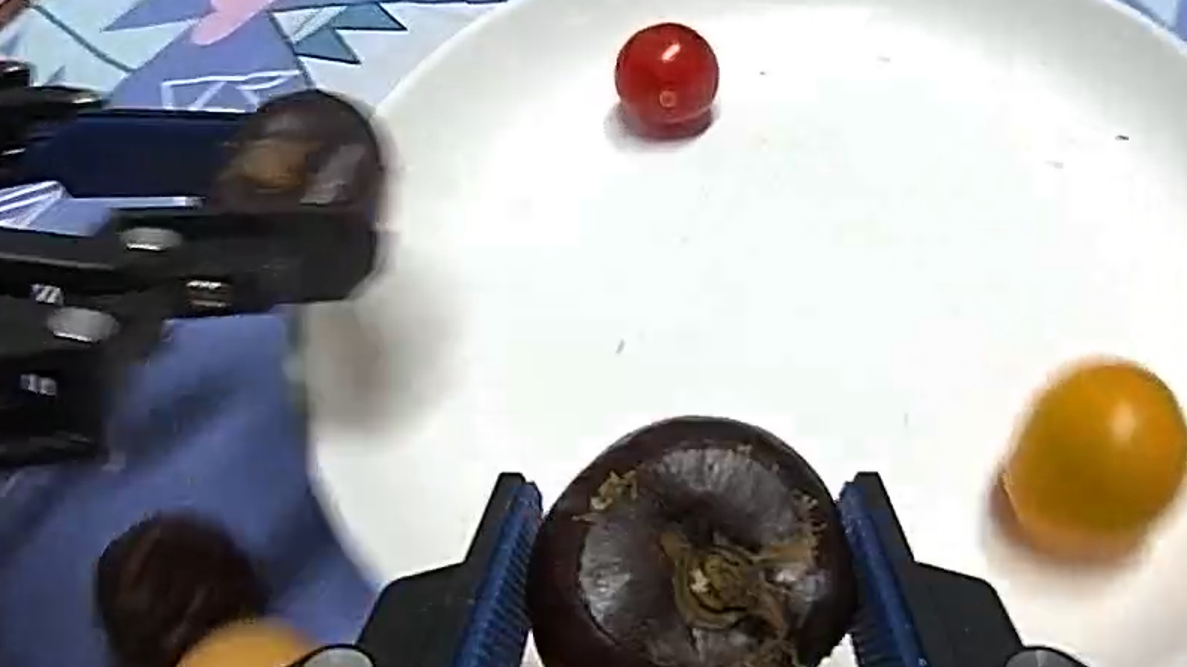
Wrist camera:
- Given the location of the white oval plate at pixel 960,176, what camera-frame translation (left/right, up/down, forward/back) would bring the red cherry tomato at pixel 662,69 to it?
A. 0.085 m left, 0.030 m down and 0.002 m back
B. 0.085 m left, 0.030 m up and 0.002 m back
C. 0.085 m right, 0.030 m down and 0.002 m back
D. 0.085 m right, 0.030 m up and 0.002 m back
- C
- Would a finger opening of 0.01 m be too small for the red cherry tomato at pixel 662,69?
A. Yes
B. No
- A
